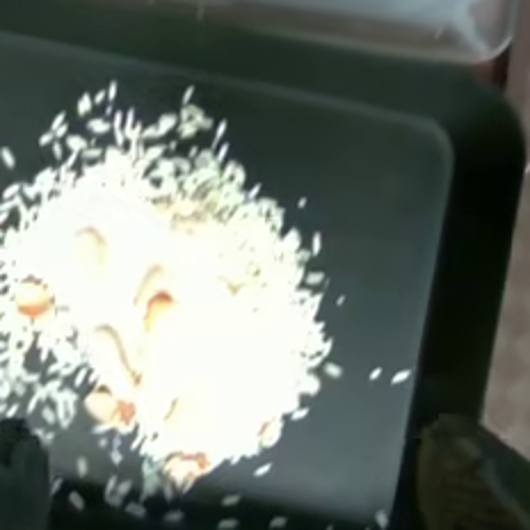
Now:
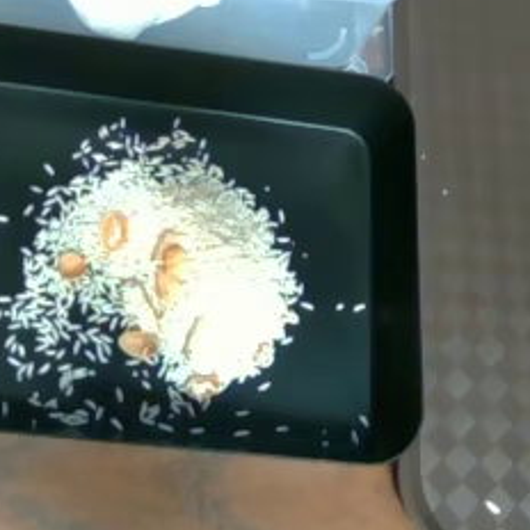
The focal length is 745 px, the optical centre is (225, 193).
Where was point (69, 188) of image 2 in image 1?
[33, 187]
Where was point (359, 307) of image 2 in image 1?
[402, 376]
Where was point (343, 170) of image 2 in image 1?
[414, 179]
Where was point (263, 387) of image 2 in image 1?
[262, 470]
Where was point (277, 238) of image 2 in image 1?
[306, 275]
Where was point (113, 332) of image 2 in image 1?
[78, 388]
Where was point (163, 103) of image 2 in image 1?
[171, 65]
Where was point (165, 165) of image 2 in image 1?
[166, 160]
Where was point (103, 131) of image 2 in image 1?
[85, 103]
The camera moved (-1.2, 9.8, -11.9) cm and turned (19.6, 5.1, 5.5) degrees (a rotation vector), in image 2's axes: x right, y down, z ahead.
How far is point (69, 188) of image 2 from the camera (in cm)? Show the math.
Match in image 1: (33, 187)
Lens distortion: small
Corrected for the turn = (33, 187) rotated by (-19.6, -5.1, -5.5) degrees = (-42, 479)
Shift in y = 479 - 188 = 291 px
Pixels from centre = 479 - 193 = 286 px
Depth = (focal length * move down - pixels from centre * move ahead) / shift = (745 * 9.8 - 286 * (-11.9)) / 291 = (7301 - (-3403.4)) / 291 = 10704.4 / 291 = 36.8 cm
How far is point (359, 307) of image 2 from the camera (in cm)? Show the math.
Match in image 1: (402, 376)
Lens distortion: small
Corrected for the turn = (402, 376) rotated by (-19.6, -5.1, -5.5) degrees = (387, 658)
Shift in y = 658 - 307 = 351 px
Pixels from centre = 658 - 193 = 465 px
Depth = (focal length * move down - pixels from centre * move ahead) / shift = (745 * 9.8 - 465 * (-11.9)) / 351 = (7301 - (-5533.5)) / 351 = 12834.5 / 351 = 36.6 cm
